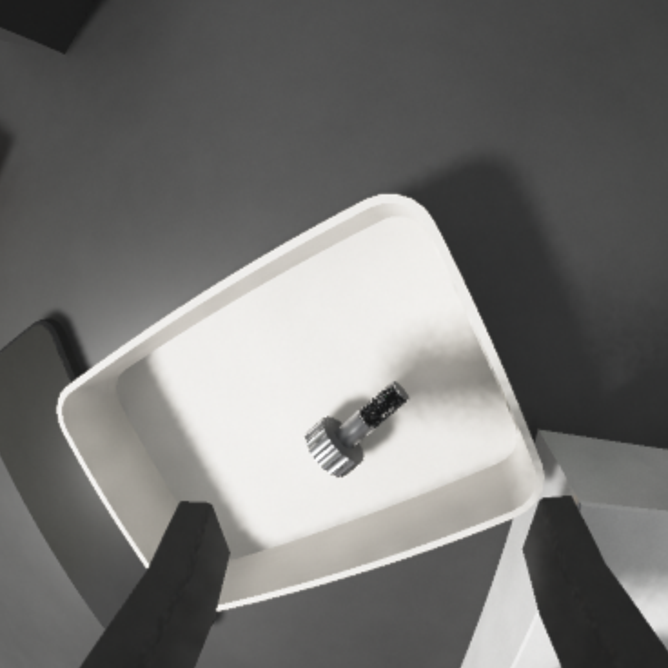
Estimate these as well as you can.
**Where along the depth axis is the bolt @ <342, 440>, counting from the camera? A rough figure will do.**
~14cm

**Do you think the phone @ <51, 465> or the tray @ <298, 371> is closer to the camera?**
the tray

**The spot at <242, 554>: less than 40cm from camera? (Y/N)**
Y

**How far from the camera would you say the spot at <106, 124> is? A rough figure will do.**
~16cm

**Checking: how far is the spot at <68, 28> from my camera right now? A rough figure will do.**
~15cm

